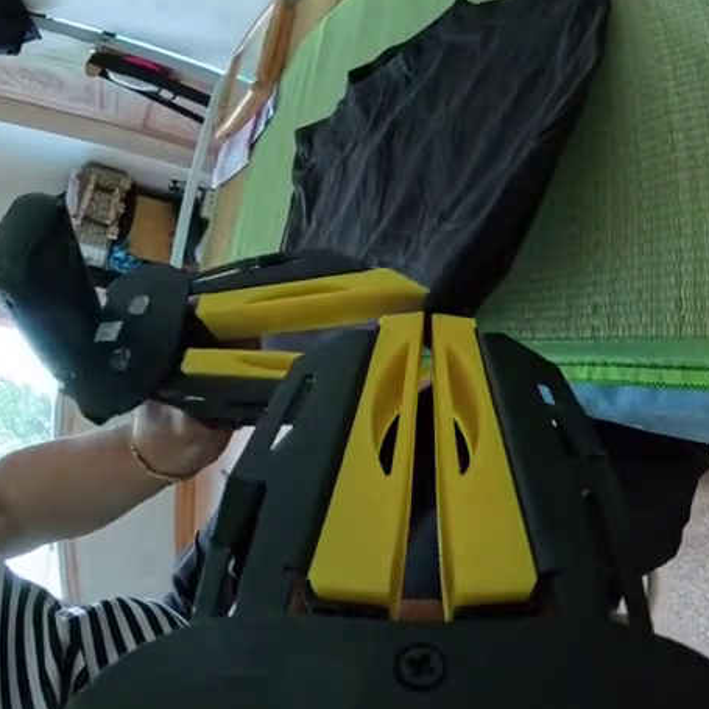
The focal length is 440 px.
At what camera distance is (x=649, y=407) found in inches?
10.92

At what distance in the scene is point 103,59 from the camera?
146.4 cm

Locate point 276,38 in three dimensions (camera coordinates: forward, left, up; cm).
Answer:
(113.6, 27.5, 95.9)

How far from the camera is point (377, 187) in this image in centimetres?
58.0

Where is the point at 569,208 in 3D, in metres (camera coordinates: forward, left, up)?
(0.329, -0.181, 0.125)

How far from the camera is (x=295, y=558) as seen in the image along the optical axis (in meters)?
0.065

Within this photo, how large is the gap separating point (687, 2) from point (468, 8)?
0.307 metres

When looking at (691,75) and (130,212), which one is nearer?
(691,75)

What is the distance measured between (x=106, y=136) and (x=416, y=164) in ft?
9.189

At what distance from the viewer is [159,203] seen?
3119 millimetres

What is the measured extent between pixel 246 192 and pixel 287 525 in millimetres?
1274

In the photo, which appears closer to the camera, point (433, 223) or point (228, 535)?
point (228, 535)

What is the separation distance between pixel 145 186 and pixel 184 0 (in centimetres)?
209.0

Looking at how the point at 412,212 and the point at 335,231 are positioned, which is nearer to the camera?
the point at 412,212

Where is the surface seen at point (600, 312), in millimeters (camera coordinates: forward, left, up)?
(297, -187, 31)

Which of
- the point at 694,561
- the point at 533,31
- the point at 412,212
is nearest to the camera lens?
the point at 533,31

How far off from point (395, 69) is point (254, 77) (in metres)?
0.773

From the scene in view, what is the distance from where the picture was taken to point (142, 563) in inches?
144.78

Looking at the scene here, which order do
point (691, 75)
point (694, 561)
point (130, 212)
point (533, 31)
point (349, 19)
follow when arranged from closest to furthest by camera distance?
point (691, 75) → point (533, 31) → point (694, 561) → point (349, 19) → point (130, 212)

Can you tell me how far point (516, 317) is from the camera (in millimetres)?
367

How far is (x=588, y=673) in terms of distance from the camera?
1.64 inches

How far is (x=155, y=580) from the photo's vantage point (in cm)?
372.6

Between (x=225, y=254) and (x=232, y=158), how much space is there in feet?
1.222
